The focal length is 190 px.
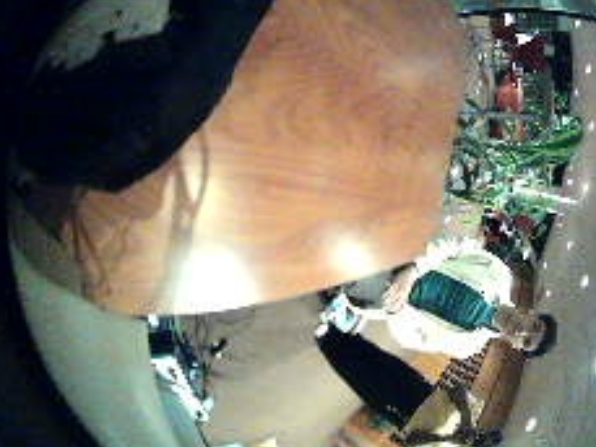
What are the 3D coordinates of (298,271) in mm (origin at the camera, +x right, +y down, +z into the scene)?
(-1, 49, 204)

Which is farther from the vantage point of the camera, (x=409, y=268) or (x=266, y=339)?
(x=266, y=339)

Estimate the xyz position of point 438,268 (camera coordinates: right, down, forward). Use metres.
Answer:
(0.572, 0.211, 0.672)

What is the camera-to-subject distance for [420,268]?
0.644 m

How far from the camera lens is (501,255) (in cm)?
387.9

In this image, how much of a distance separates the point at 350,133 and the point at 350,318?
1345 mm

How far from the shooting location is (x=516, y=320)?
1.302 feet

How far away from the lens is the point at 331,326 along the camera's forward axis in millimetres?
1434

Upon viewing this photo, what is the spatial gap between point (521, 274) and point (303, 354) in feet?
23.096

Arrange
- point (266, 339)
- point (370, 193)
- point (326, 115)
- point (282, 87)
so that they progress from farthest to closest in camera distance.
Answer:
point (266, 339) → point (370, 193) → point (326, 115) → point (282, 87)

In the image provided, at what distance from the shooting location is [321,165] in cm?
17.7

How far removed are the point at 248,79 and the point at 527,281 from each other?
7.750 m

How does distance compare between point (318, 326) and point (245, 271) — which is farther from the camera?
point (318, 326)

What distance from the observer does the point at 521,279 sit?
334.4 cm

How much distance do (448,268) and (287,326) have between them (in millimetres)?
1073

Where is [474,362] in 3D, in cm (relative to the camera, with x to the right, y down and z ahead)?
(402.1, 380.0, 296.5)

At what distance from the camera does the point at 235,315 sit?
1.074 metres

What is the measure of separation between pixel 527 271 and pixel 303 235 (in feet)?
25.275

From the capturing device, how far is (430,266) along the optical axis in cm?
65.0

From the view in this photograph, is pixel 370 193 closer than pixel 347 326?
Yes

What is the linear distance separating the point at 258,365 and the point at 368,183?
155.4cm

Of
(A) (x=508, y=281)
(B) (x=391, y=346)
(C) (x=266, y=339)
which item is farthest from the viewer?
(B) (x=391, y=346)

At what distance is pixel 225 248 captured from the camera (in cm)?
16.1
